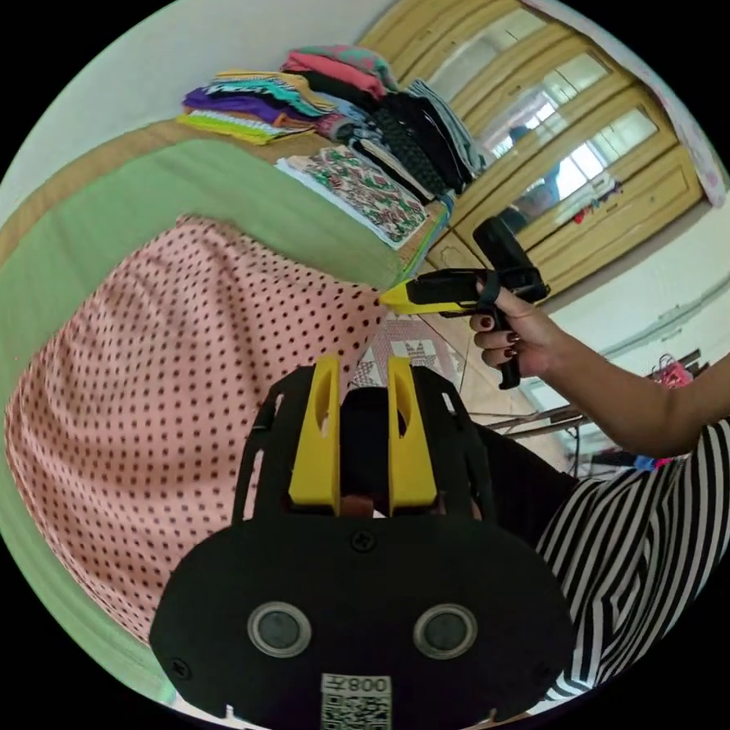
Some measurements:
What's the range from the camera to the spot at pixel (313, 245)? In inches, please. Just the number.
15.5

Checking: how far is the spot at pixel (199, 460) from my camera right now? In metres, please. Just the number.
0.200

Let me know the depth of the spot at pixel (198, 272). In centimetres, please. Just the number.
26.8

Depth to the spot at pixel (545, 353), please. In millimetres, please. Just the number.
202

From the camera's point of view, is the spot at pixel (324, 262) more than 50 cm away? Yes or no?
No

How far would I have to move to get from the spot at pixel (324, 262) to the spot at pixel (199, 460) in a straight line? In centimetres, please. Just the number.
36.1

